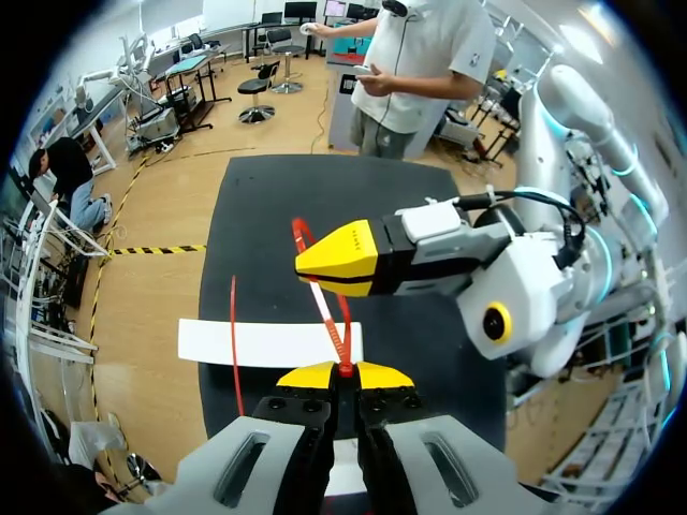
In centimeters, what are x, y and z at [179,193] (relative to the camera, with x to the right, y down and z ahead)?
(-127.1, -54.0, 130.5)

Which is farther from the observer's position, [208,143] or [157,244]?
[208,143]

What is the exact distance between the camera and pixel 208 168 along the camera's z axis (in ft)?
4.68

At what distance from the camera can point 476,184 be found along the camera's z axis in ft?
6.22

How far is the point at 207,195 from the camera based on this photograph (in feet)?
4.38

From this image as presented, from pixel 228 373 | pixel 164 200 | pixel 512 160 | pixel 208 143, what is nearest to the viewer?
pixel 228 373

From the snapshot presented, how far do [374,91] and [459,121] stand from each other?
1.83 metres

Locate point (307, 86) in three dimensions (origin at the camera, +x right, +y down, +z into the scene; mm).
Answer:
(-511, -2225, 2149)

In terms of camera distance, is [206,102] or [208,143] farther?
[206,102]

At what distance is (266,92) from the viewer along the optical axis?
197.7cm

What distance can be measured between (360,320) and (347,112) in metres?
1.49

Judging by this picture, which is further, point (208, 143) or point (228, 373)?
point (208, 143)

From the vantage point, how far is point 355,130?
0.92 meters

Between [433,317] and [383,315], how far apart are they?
114 millimetres

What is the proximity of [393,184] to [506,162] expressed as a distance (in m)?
2.87

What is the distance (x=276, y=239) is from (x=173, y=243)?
4.005ft

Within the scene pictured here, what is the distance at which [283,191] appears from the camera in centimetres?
51.3

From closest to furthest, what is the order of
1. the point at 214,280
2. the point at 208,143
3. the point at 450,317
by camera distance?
1. the point at 214,280
2. the point at 450,317
3. the point at 208,143

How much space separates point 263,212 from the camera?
48.1cm

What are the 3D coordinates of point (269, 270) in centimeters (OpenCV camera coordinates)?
(-15.6, 1.1, 43.4)

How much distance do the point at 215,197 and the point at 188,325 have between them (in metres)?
1.39

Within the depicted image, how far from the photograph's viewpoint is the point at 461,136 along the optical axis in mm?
1833

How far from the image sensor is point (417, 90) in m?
0.48
